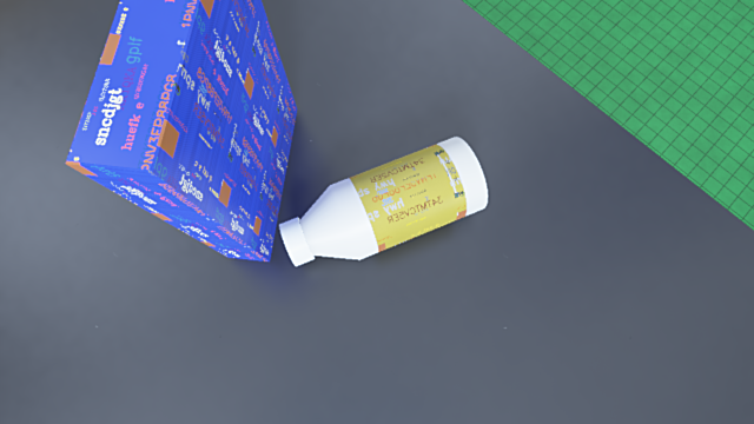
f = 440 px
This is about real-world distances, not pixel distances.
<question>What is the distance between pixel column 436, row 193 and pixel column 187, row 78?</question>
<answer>About 161 millimeters.</answer>
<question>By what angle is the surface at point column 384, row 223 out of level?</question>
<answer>About 37 degrees.</answer>
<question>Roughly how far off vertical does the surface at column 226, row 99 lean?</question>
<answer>About 0 degrees.</answer>
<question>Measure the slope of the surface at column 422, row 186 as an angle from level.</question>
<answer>About 9 degrees.</answer>
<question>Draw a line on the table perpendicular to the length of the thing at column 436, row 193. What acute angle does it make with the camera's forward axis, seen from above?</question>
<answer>About 23 degrees.</answer>
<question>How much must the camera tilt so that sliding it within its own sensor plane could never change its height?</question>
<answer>About 16 degrees.</answer>
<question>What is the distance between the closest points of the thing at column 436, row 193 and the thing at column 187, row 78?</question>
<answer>About 10 millimeters.</answer>
